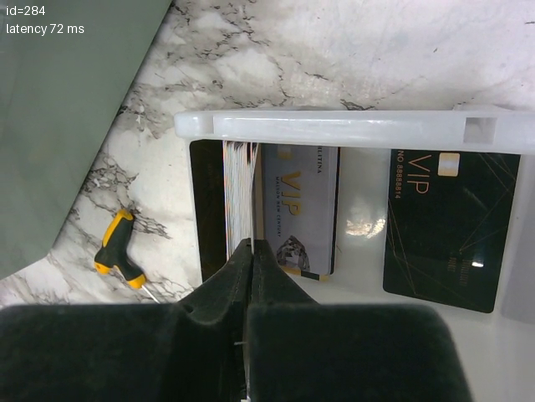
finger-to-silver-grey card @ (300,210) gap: 2 inches
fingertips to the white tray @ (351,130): 3 inches
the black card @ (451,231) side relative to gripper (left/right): Right
